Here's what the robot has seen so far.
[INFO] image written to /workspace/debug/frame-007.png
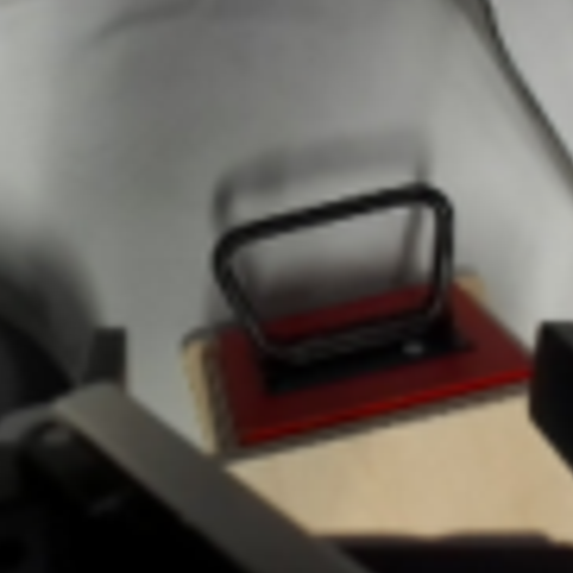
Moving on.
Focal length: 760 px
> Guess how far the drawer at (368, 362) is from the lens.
341 mm
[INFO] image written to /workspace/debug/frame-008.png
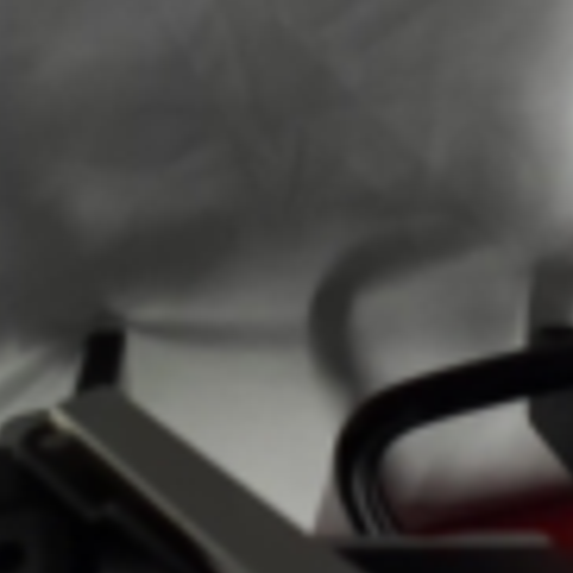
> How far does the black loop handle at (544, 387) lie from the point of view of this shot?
141 mm
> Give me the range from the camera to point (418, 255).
156 mm
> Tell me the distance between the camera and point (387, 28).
134 mm
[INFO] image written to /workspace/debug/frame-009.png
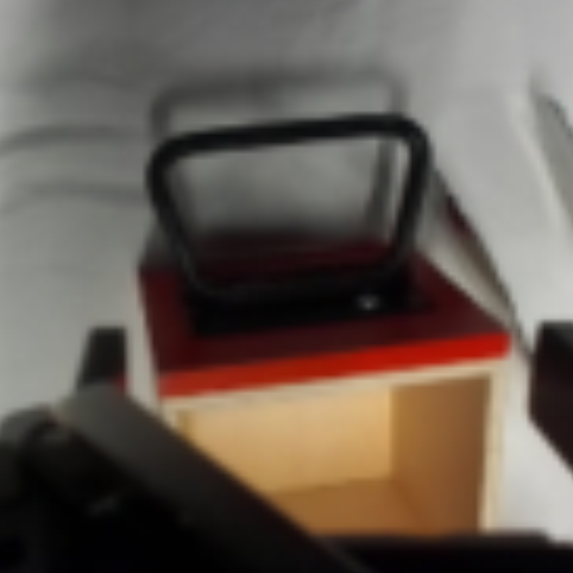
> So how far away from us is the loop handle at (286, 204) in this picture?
323 mm
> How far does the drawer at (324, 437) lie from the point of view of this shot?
338 mm
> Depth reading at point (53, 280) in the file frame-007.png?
361 mm
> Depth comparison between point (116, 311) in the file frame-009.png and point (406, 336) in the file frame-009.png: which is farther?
point (116, 311) in the file frame-009.png
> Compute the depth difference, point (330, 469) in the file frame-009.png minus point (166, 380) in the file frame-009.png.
101 mm
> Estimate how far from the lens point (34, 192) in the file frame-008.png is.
131 mm
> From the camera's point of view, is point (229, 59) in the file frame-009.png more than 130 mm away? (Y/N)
Y
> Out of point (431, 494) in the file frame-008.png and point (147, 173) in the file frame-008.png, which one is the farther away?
point (431, 494) in the file frame-008.png
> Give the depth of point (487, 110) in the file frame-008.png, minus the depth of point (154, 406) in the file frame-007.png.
-254 mm
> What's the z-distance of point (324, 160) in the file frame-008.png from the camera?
142 mm
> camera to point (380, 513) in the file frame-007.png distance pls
317 mm
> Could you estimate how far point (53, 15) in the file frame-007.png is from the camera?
314 mm
